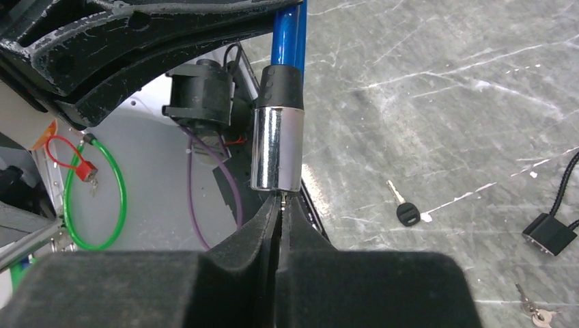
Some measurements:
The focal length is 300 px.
(1) Ignoring left-right and up-down, how far ahead of the fingers along the gripper's axis is the key at (407, 211)? No need to be exact.
Solution: For the fingertips to be even with the key at (407, 211), the arm must advance 115 mm.
(2) Is the gripper currently to the right of the key at (407, 211), so that it must move left? (yes/no)
Solution: no
